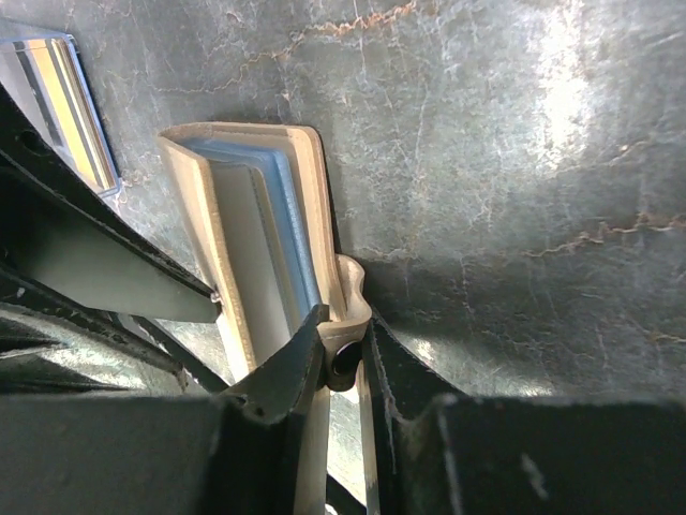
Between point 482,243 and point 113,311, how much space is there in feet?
0.424

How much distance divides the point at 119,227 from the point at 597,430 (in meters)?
0.153

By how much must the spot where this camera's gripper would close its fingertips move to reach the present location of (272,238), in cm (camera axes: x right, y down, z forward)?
(-2.4, -2.4, 0.7)

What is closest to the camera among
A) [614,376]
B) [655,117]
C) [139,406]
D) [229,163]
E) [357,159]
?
[139,406]

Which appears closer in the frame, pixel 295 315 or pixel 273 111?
pixel 273 111

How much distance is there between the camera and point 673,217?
0.245 ft

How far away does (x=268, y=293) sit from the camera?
6.69 inches

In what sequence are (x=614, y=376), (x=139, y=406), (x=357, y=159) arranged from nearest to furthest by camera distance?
1. (x=139, y=406)
2. (x=614, y=376)
3. (x=357, y=159)

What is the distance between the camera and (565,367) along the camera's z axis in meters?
0.103

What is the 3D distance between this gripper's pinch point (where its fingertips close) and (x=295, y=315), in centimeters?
2.5

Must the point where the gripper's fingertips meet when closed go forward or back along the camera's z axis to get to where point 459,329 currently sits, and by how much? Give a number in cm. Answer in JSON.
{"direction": "back", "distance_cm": 2.6}

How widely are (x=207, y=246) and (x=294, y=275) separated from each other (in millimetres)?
36

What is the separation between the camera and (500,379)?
0.120 meters

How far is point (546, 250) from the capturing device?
9.5 centimetres

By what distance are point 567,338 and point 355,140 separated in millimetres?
70

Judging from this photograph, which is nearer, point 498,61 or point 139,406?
point 139,406

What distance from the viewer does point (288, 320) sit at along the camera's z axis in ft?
0.556

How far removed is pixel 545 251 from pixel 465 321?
0.033 metres

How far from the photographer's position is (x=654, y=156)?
7.3 centimetres

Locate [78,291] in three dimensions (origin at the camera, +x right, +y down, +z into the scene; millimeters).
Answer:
(-90, 11, 158)

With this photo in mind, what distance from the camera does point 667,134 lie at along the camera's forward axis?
71 mm

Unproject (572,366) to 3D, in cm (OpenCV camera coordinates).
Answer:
(5.1, 2.4, 10.2)

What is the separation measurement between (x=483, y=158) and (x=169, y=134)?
13.4 cm

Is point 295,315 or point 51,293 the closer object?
point 51,293

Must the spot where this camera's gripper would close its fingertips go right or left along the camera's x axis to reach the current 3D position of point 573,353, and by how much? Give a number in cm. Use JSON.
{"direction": "right", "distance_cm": 5.0}

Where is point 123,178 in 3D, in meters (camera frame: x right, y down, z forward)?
(-0.136, -0.049, 0.288)

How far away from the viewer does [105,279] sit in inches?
6.14
